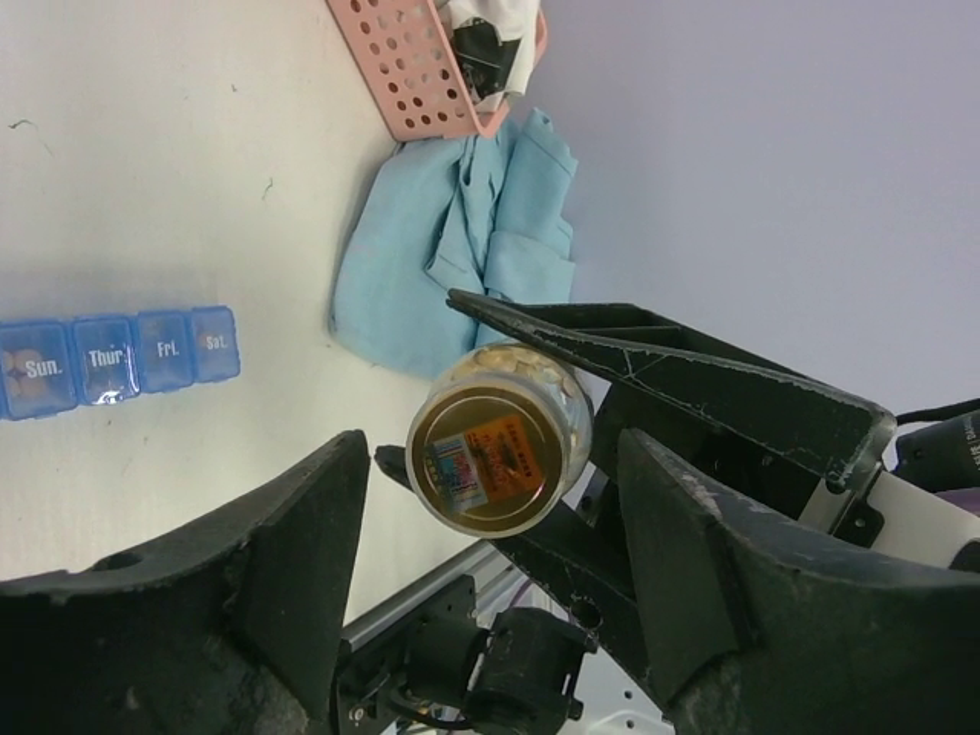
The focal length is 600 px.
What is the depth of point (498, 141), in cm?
59.3
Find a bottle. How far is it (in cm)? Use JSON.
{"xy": [498, 444], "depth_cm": 14.3}
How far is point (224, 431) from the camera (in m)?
0.344
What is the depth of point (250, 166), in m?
0.362
